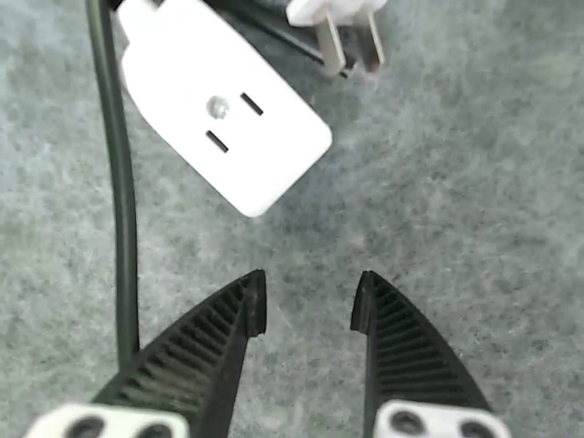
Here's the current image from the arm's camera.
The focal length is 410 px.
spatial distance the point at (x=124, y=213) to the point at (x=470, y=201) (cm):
10.5
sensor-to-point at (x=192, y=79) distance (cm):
9.6
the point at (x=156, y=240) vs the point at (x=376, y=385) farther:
point at (x=156, y=240)
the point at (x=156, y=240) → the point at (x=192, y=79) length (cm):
5.2
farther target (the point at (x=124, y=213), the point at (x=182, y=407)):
point at (x=124, y=213)
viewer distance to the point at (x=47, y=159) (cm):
11.8
